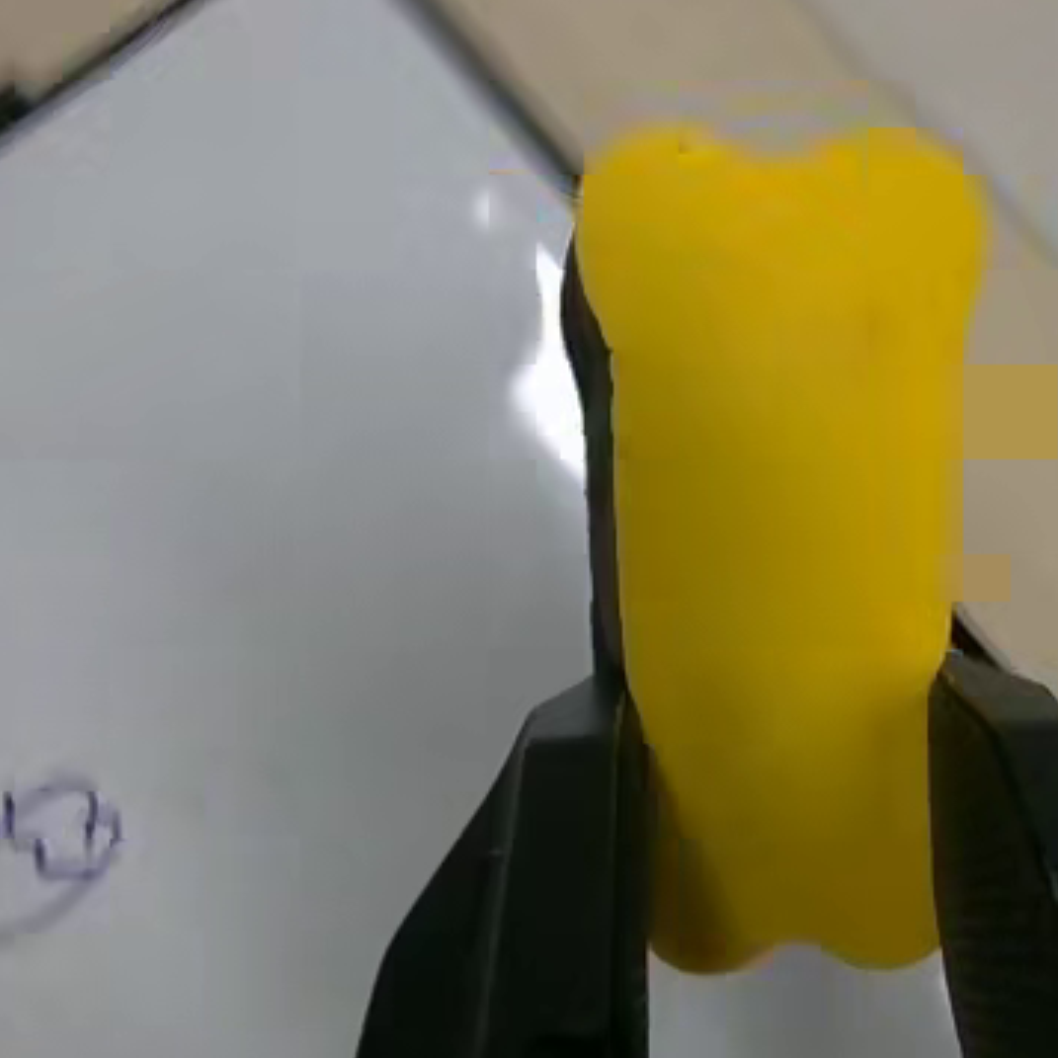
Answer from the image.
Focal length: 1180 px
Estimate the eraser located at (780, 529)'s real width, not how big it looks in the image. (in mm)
Approximately 29 millimetres.
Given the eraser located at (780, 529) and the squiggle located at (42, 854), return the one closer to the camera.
The eraser is closer.
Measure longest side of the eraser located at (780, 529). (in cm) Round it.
About 6 centimetres, I think.
